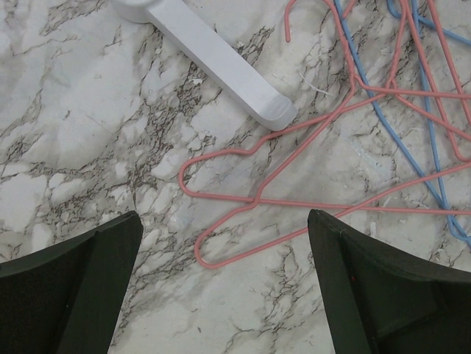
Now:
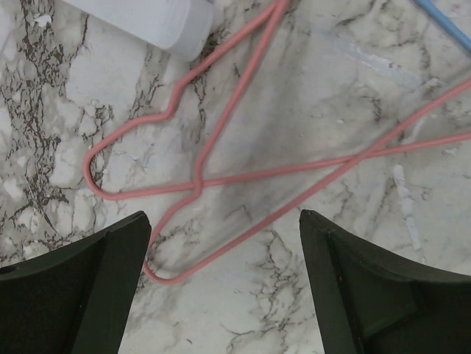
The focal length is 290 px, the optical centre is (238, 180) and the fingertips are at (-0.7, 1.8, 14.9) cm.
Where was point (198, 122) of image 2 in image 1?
[265, 162]
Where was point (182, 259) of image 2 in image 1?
[221, 253]
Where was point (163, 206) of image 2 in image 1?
[224, 210]
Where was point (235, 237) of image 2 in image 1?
[265, 243]
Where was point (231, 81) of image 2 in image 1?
[291, 146]
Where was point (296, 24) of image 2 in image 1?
[333, 128]
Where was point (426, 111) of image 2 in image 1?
[392, 191]
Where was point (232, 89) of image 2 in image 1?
[291, 150]
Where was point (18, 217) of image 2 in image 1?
[112, 190]
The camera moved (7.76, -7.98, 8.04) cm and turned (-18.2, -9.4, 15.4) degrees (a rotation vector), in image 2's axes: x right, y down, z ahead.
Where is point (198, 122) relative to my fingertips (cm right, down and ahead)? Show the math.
Match in image 1: (265, 162)
Lens distortion: small
Corrected for the turn = (265, 162) rotated by (18.2, 9.4, -15.4) degrees = (298, 49)
Parallax in x = 298 - 198 = 100 px
Pixels from centre = 298 - 238 = 60 px
Depth = (focal length · move right - pixels from centre · move ahead) / parallax = (290 · 7.76 - 60 · 8.04) / 100 = (2250.4 - 482.4) / 100 = 1768 / 100 = 17.7 cm
Right of the camera = (x - centre x) · depth / focal length = (198 - 238) · 17.7 / 290 = -2.4 cm
Down from the camera = (y - centre y) · depth / focal length = (122 - 180) · 17.7 / 290 = -3.5 cm
Offset = (right, down, depth) - fingertips = (-2.4, -3.5, 17.7) - (-0.7, 1.8, 14.9) = (-1.7, -5.3, 2.8) cm
If I closed now, would that point be between the fingertips? no
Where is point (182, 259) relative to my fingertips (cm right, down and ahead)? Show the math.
Match in image 1: (221, 253)
Lens distortion: small
Corrected for the turn = (221, 253) rotated by (18.2, 9.4, -15.4) degrees = (276, 156)
Parallax in y = 156 - 259 = -103 px
Pixels from centre = 156 - 180 = -24 px
Depth = (focal length · move down - pixels from centre · move ahead) / parallax = (290 · (-7.98) - (-24) · 8.04) / (-103) = (-2314.2 - (-192.96)) / (-103) = -2121.24 / (-103) = 20.6 cm
Right of the camera = (x - centre x) · depth / focal length = (182 - 238) · 20.6 / 290 = -4.0 cm
Down from the camera = (y - centre y) · depth / focal length = (259 - 180) · 20.6 / 290 = 5.6 cm
Offset = (right, down, depth) - fingertips = (-4.0, 5.6, 20.6) - (-0.7, 1.8, 14.9) = (-3.3, 3.8, 5.7) cm
If I closed now, would that point be between the fingertips? no
